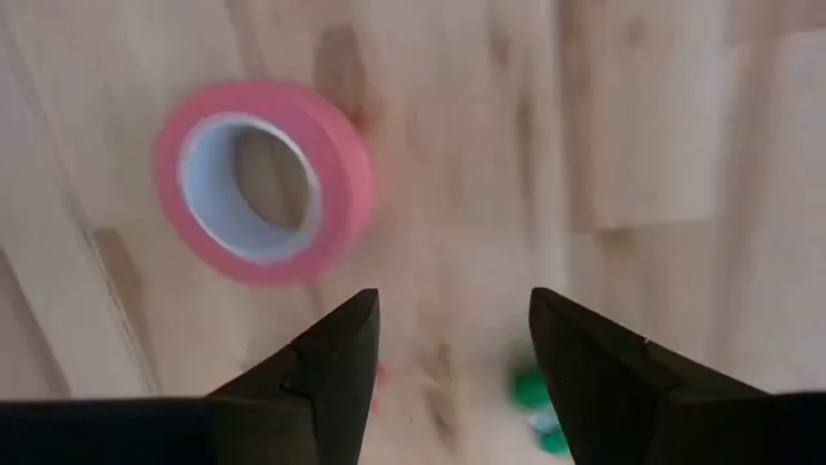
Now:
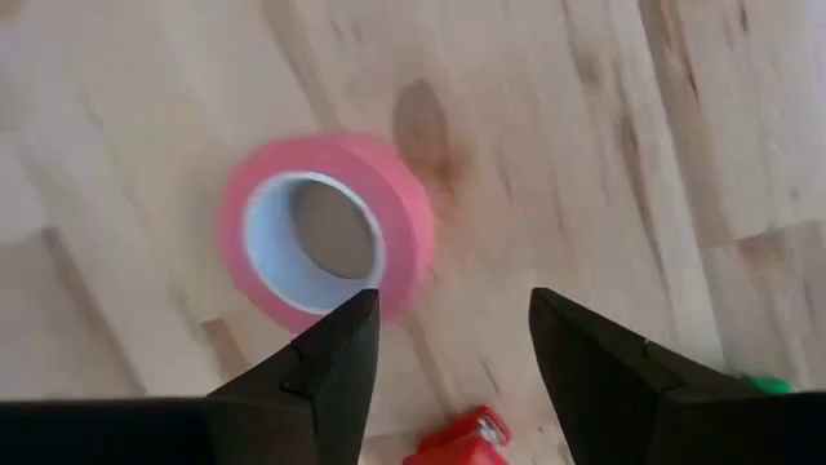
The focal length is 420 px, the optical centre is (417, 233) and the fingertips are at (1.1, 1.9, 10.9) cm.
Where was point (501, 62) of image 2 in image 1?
[423, 30]
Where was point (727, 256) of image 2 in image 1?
[589, 242]
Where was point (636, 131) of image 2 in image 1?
[534, 115]
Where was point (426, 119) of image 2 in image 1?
[345, 66]
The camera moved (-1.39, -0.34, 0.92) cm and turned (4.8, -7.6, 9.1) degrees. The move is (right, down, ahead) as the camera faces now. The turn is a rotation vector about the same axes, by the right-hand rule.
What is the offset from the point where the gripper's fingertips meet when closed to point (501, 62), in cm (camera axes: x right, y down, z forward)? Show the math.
Match in image 1: (423, 30)
Lens distortion: small
Without the rotation = (423, 30) rotated by (-4.8, 7.6, -9.1) degrees = (449, 68)
Disparity in x = 449 - 501 = -52 px
Pixels from centre = 449 - 417 = 32 px
Depth = (focal length × move right - pixels from centre × move ahead) / disparity = (420 × (-1.39) - 32 × 0.92) / (-52) = (-583.8 - 29.44) / (-52) = -613.24 / (-52) = 11.8 cm
Right of the camera = (x - centre x) × depth / focal length = (501 - 417) × 11.8 / 420 = 2.4 cm
Down from the camera = (y - centre y) × depth / focal length = (62 - 233) × 11.8 / 420 = -4.8 cm
Offset = (right, down, depth) - fingertips = (2.4, -4.8, 11.8) - (1.1, 1.9, 10.9) = (1.3, -6.7, 0.9) cm
Is that point where the fingertips would close? no
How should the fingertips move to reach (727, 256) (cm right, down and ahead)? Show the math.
Match in image 1: (589, 242)
Lens distortion: small
Without the rotation = (589, 242) rotated by (-4.8, 7.6, -9.1) degrees = (661, 245)
Disparity in x = 661 - 727 = -66 px
Pixels from centre = 661 - 417 = 244 px
Depth = (focal length × move right - pixels from centre × move ahead) / disparity = (420 × (-1.39) - 244 × 0.92) / (-66) = (-583.8 - 224.48) / (-66) = -808.28 / (-66) = 12.2 cm
Right of the camera = (x - centre x) × depth / focal length = (727 - 417) × 12.2 / 420 = 9.0 cm
Down from the camera = (y - centre y) × depth / focal length = (256 - 233) × 12.2 / 420 = 0.7 cm
Offset = (right, down, depth) - fingertips = (9.0, 0.7, 12.2) - (1.1, 1.9, 10.9) = (7.9, -1.2, 1.3) cm
Is that point where the fingertips would close? no
